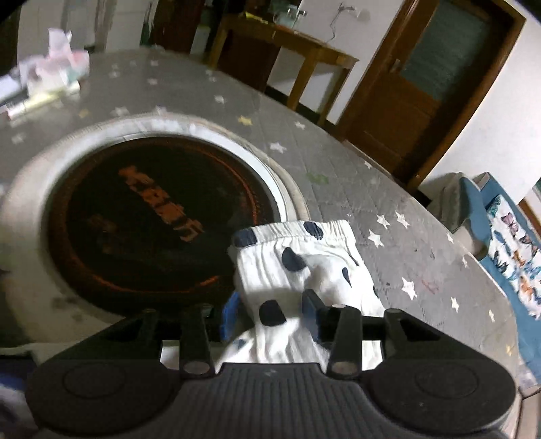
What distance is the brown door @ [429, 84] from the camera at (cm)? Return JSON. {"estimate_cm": 146.8}
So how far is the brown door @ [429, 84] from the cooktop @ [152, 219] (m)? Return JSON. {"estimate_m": 2.261}
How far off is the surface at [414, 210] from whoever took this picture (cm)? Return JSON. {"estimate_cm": 37.0}
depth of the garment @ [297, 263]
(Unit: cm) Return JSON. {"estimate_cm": 16.5}
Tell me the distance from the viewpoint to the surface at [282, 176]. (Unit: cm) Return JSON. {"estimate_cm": 29.3}
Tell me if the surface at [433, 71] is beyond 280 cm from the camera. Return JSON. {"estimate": false}
